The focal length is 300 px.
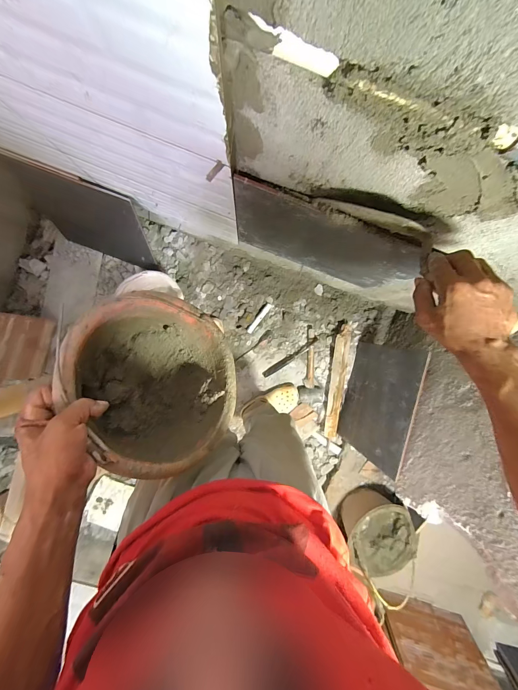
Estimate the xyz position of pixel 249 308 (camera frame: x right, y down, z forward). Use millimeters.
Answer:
(-41, -153, 1245)

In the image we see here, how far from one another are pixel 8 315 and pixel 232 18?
1.232 m

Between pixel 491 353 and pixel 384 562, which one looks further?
pixel 384 562

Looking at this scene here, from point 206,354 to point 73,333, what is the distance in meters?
0.210

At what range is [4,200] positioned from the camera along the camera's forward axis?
1.044 m

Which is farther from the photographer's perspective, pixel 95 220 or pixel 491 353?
pixel 95 220

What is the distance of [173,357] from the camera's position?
560mm

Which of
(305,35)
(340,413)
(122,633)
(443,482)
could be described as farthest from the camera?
(340,413)

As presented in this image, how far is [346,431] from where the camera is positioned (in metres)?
1.243

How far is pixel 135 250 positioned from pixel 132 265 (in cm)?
13.6

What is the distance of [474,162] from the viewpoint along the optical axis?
28.4cm

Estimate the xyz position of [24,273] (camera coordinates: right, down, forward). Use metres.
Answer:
(-0.955, -0.291, 1.212)

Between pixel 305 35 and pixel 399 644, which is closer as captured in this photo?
pixel 305 35

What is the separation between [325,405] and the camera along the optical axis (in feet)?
4.272

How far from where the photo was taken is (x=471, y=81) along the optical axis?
0.213 metres

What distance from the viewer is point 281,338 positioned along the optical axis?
49.61 inches

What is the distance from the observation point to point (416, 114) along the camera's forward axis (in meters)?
0.254

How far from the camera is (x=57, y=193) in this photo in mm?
1026

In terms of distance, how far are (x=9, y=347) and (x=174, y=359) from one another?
0.946 m

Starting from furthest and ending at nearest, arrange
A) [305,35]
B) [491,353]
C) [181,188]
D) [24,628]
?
[181,188], [491,353], [24,628], [305,35]

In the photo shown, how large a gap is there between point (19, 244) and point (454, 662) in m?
2.381

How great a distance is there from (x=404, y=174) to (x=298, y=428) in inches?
45.35

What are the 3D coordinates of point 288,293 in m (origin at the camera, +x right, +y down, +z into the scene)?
(0.126, -0.220, 1.284)
